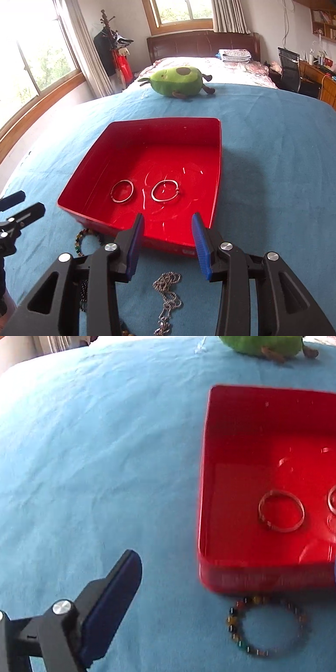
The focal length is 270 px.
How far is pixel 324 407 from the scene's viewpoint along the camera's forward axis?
0.289 meters

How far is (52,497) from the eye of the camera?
0.317 m

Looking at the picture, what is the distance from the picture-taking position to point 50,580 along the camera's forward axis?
0.254m

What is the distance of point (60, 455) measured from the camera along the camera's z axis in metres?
0.362

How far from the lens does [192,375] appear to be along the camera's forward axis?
44.4 centimetres

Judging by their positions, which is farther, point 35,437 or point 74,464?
point 35,437

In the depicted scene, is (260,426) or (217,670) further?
(260,426)

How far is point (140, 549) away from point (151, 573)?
0.027 metres

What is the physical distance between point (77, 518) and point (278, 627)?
0.765ft

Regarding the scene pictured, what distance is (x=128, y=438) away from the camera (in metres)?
0.360

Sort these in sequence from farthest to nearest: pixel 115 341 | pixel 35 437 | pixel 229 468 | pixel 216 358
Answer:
pixel 115 341 → pixel 216 358 → pixel 35 437 → pixel 229 468

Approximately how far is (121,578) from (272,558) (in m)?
0.176

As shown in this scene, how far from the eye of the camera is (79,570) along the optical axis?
0.256 metres

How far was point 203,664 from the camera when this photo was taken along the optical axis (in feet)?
0.627

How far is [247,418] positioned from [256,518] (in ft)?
0.477

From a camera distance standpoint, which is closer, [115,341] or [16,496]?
[16,496]

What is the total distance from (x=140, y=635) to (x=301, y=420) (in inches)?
12.71

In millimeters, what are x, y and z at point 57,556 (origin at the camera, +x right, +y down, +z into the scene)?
(-122, 57, 268)

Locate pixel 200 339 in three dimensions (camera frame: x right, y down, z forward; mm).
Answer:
(58, -391, 551)

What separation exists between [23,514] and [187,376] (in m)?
0.353

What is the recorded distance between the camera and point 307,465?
0.958 feet

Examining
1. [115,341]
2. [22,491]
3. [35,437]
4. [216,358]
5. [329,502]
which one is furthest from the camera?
[115,341]

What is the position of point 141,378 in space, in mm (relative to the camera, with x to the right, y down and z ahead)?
(-59, -228, 459)
